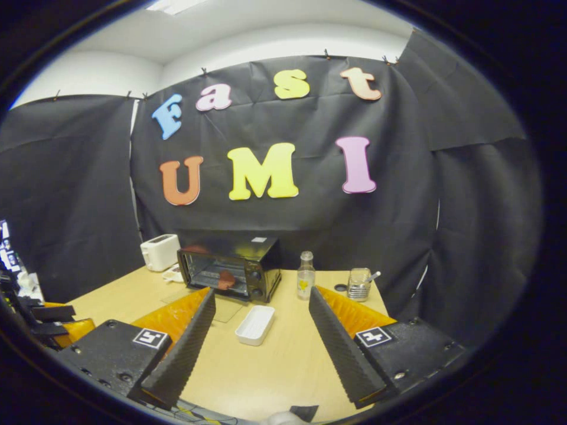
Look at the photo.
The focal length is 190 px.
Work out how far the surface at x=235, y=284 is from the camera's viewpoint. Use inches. 25.1 in
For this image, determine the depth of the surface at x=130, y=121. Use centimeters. 81.1 cm
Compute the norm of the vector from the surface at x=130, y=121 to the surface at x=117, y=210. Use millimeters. 689 mm
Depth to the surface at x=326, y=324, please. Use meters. 0.101 m
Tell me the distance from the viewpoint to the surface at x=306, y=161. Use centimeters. 87.4 cm
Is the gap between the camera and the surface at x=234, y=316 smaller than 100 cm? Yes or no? Yes
